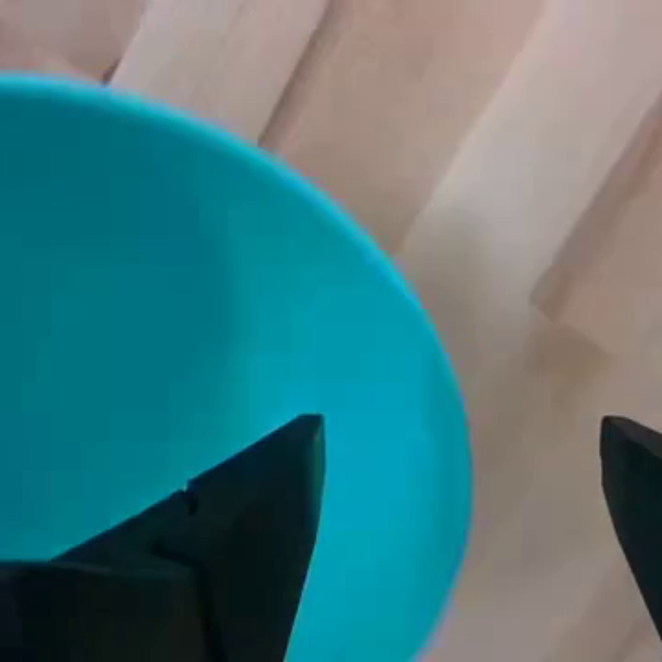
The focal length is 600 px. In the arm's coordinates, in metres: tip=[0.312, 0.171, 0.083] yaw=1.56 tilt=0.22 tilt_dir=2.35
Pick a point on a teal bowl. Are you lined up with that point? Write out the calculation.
Teal bowl: at (103, 295)
Spot straight below the gripper: (451, 422)
Gap right in the image ≈ -0.079 m
Gap up in the image ≈ 0.022 m
Image right, in the arm's axes = (cos(yaw), sin(yaw)) = (cos(1.56), sin(1.56)) = (0.011, 1.000)
Image up, in the arm's axes = (-sin(yaw), cos(yaw)) = (-1.000, 0.011)
Move = gap right × image right + gap up × image up = -0.079 × (0.011, 1.000) + 0.022 × (-1.000, 0.011) = (-0.023, -0.079) m
Target = tip + move = (0.312, 0.171) + (-0.023, -0.079) = (0.289, 0.092) m
Length of the move = √((-0.023)² + (-0.079)²) = 0.082 m
Lined up (within 0.02 m)? 0.082 ≥ 0.02, so no
